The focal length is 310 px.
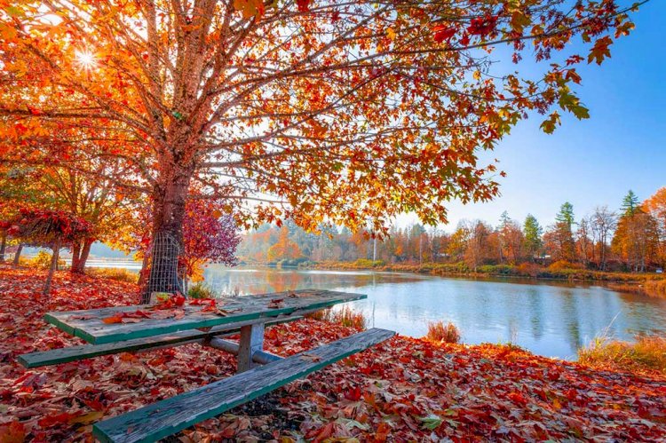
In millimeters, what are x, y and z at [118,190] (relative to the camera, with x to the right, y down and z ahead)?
(-4817, -698, 6855)

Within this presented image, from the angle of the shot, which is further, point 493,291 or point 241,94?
point 493,291

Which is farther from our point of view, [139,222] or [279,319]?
[139,222]

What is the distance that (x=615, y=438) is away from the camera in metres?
2.63

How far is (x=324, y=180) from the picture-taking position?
4906 millimetres

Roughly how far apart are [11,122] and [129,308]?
330cm

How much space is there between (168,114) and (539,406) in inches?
214

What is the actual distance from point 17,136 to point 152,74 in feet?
5.73

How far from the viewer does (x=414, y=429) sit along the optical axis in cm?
239

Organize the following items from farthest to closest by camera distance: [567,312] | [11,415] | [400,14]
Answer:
1. [567,312]
2. [400,14]
3. [11,415]

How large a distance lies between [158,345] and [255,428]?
1.03 metres

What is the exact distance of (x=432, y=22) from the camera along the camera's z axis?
3494 mm

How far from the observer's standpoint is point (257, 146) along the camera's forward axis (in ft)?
20.5

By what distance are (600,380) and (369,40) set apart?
6.30 metres

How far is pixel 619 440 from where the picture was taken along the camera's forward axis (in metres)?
2.58

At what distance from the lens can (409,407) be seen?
2.69 m

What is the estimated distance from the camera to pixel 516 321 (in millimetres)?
12547

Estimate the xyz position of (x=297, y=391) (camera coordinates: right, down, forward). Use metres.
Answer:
(-0.33, 1.56, 2.79)

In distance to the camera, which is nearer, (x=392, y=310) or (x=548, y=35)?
(x=548, y=35)

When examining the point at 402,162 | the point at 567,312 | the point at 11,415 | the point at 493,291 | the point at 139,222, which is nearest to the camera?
the point at 11,415

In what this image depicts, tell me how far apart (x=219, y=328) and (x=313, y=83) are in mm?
4752

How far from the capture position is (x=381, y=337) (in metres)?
3.49

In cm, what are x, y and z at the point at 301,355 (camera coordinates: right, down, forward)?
(-28, 117, 267)
